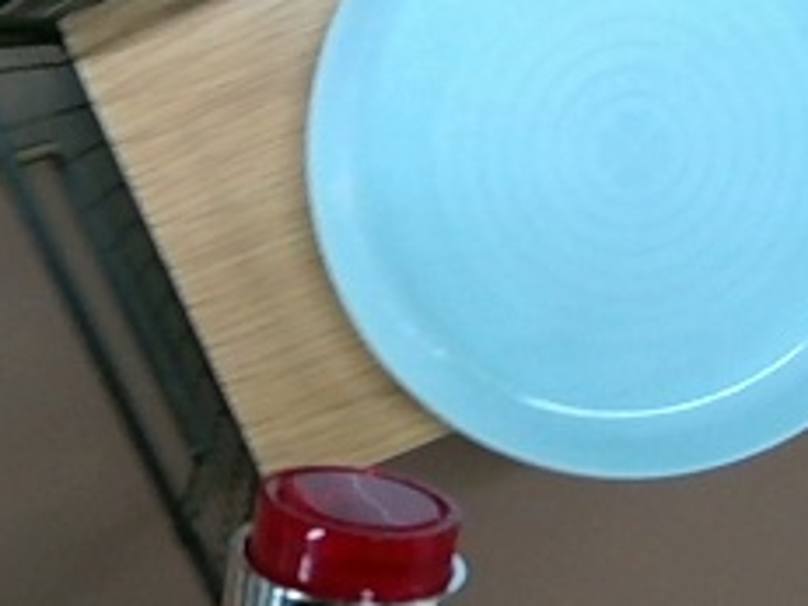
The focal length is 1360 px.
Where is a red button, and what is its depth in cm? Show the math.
Pixel: (337, 534)
Opposite edges: (250, 534), (456, 534)
Span in pixels = 456 - 250 = 206 px
Real span ≈ 2.2 cm
Distance = focal length × real span / span in pixels = 1360 × 2.2 / 206 = 14.5 cm
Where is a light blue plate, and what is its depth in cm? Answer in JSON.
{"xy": [641, 148], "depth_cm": 38.7}
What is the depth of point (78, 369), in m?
0.560
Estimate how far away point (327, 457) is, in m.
0.406
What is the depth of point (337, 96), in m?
0.369
